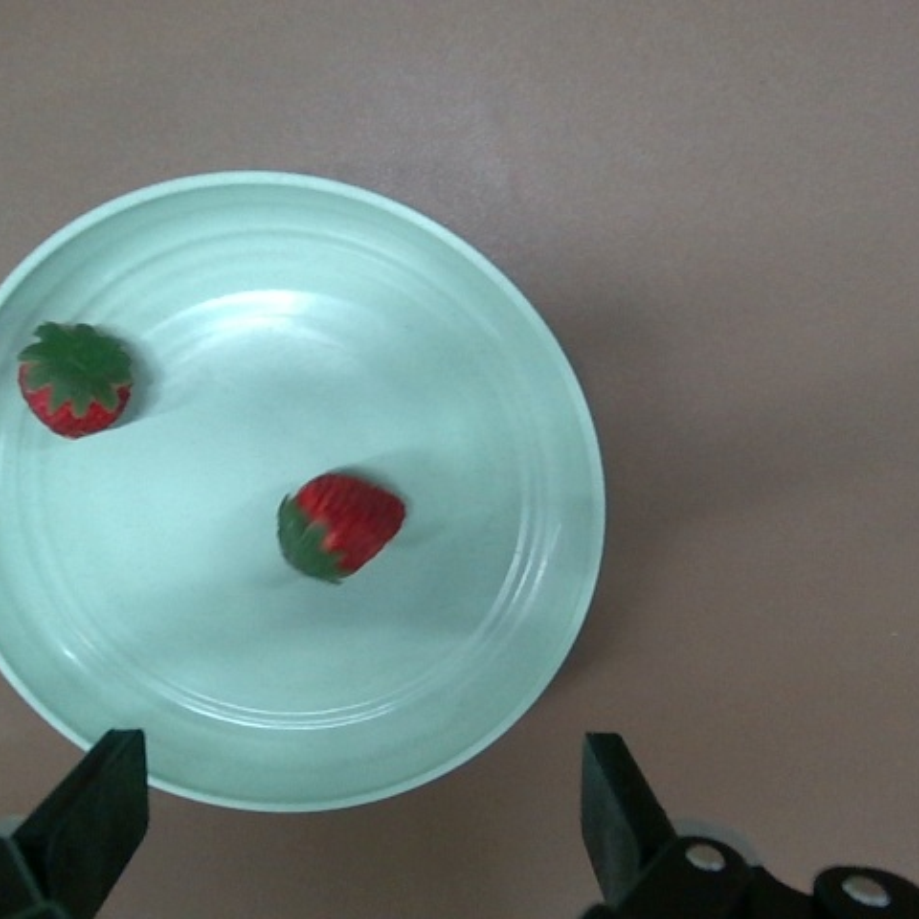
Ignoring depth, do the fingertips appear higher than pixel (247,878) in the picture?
yes
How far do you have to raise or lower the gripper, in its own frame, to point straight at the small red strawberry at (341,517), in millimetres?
up by 43 mm
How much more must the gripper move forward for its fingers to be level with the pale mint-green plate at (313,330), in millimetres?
71 mm
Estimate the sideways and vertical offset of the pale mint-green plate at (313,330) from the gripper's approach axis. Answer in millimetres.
left by 21 mm, up by 98 mm
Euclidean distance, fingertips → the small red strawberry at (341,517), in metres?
0.071 m
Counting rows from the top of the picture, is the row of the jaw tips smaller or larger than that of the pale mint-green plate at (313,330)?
larger
